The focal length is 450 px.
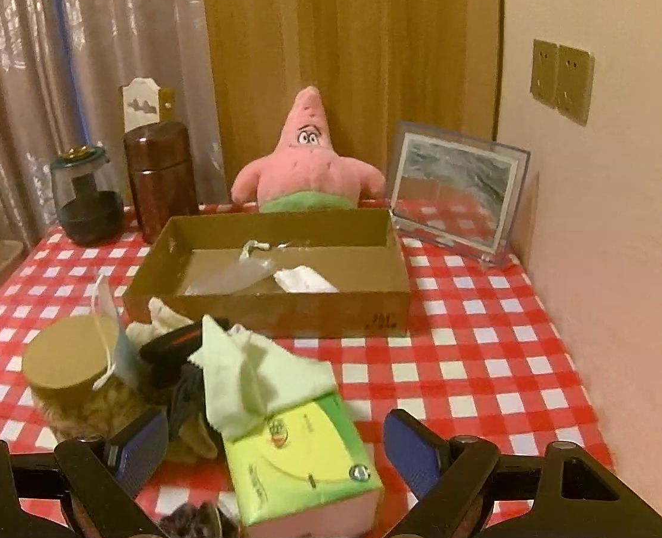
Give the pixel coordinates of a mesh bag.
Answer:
(226, 274)

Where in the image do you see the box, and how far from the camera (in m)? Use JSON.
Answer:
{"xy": [277, 307], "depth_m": 0.496}

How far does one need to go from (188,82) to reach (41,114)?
655 mm

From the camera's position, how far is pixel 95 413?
0.30m

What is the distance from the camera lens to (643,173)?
34.5 cm

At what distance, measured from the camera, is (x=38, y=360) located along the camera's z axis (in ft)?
0.98

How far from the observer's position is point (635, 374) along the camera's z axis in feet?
1.16

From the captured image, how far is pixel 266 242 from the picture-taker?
0.69 meters

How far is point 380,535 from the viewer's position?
311 millimetres

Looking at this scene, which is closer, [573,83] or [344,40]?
[573,83]

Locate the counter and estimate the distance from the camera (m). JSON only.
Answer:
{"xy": [486, 374], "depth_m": 0.465}

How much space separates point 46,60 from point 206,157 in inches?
30.69

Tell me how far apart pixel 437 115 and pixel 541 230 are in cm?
28.7

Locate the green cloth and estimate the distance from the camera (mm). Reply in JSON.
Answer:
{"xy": [253, 374], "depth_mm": 315}

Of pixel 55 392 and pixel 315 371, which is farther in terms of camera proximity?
pixel 315 371

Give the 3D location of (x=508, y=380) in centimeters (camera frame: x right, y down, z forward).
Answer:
(19.8, 11.8, 45.5)

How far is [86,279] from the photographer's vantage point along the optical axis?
2.074 feet

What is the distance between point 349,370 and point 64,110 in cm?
164.9

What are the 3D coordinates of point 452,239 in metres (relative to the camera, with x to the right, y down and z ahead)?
(0.187, -0.047, 0.675)

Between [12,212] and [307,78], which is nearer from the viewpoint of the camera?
[307,78]

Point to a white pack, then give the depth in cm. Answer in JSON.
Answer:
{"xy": [307, 279], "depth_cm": 57.5}

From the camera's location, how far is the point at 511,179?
59.9 cm

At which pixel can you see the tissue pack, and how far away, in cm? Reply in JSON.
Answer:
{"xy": [301, 470], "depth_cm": 27.9}
